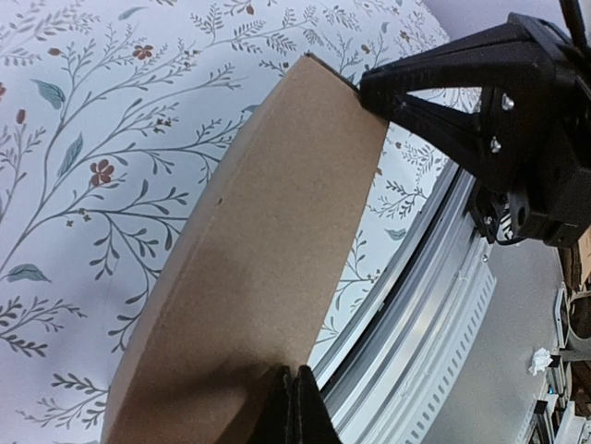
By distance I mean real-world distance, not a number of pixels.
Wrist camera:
| Euclidean distance pixel x=34, y=234 to pixel x=367, y=47 | 33 centimeters. |
| Euclidean distance pixel x=409, y=145 to pixel x=236, y=29 | 19 centimeters. |
| Euclidean distance pixel x=520, y=41 to pixel x=84, y=171 | 22 centimeters. |
| range to pixel x=520, y=41 | 9 centimeters. |
| pixel x=236, y=29 camera distance | 22 centimeters. |
| farther object (pixel x=409, y=145 | pixel x=34, y=234) | Pixel x=409, y=145. |
| pixel x=84, y=171 depth | 15 centimeters. |
| pixel x=464, y=431 distance from viewpoint | 28 centimeters. |
